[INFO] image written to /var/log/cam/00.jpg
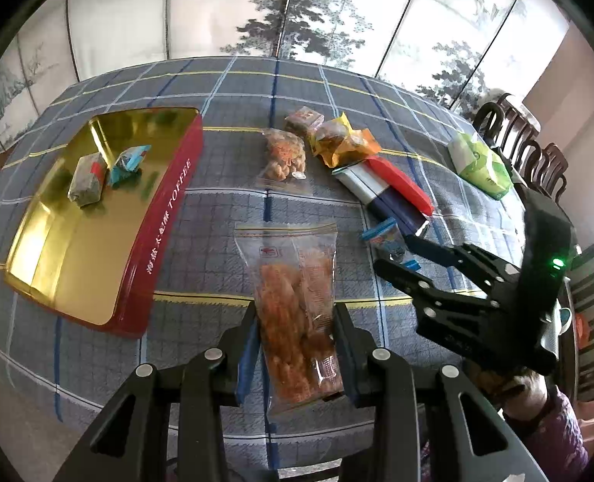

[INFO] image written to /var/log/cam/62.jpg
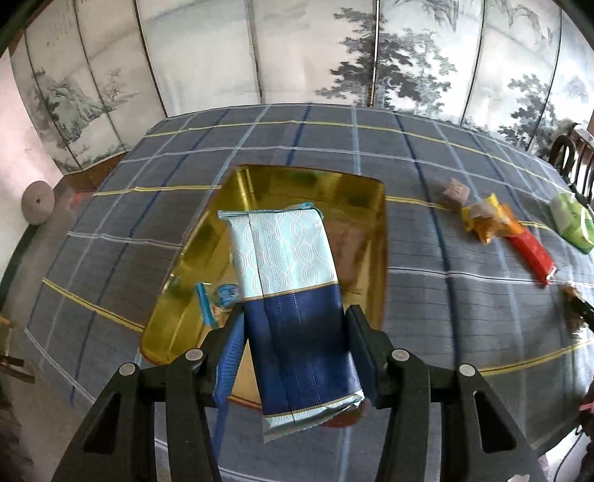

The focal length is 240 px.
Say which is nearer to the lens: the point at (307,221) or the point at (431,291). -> the point at (307,221)
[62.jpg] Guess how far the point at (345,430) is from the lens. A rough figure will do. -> 14 cm
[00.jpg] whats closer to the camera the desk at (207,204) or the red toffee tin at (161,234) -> the red toffee tin
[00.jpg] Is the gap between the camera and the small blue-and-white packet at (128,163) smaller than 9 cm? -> no
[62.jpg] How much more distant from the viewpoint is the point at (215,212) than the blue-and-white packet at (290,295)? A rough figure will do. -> 14 cm
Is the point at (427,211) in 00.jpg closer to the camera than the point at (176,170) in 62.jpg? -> yes
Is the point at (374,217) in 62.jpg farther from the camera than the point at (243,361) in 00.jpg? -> yes
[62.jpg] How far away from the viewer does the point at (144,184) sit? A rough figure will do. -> 36 cm
